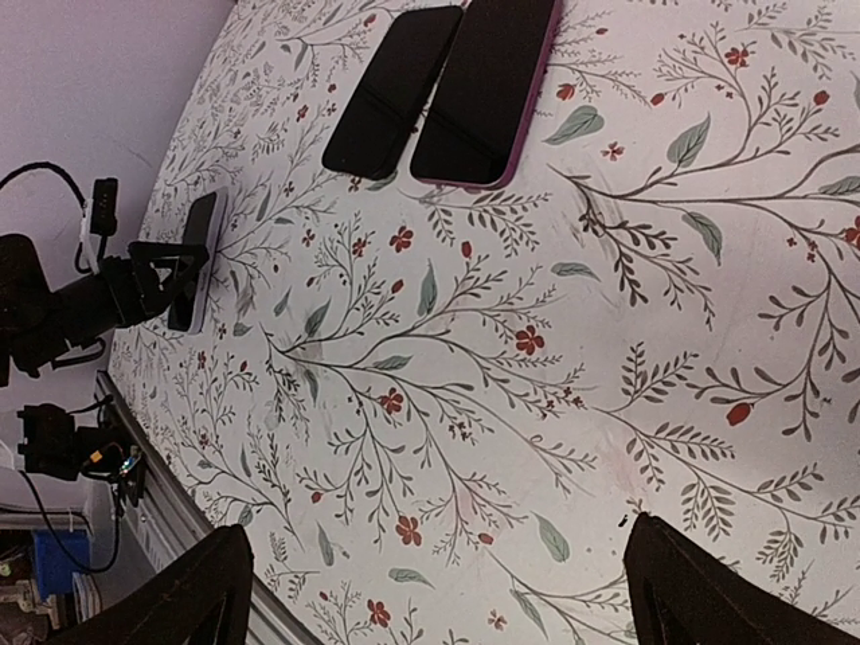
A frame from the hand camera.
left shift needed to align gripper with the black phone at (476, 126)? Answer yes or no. no
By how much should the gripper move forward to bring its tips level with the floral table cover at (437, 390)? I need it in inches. 5.5in or so.
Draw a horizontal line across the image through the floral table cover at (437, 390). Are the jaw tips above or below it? The jaw tips appear below the floral table cover at (437, 390) in the image.
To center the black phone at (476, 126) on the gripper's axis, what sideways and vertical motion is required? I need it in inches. Shift 1.0in to the right and 3.3in up.
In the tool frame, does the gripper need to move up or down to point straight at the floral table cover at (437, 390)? You'd move down.
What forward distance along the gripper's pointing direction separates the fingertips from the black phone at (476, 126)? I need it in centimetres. Around 20.4cm to go.
